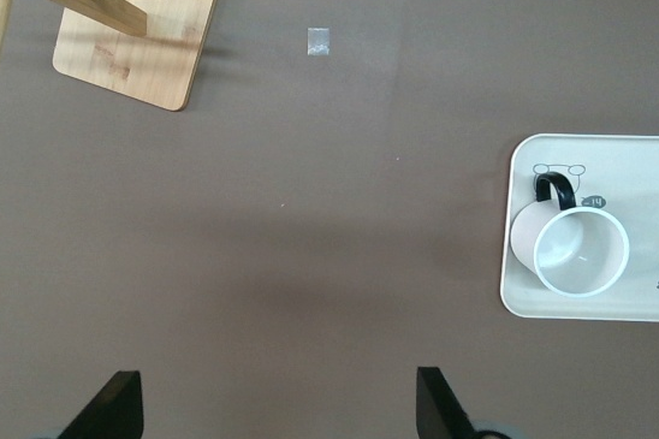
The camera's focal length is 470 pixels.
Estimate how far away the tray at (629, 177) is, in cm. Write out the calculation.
Real size ≈ 21.9 cm
Edge pixels: (595, 318), (600, 136)
Apparent size = √((600 - 595)² + (318 - 136)²) = 182 px
Distance = focal length × real size / apparent size = 470 × 21.9 / 182 = 56.6 cm
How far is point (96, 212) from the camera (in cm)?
57.0
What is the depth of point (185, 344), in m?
0.59
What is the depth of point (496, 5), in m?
0.51
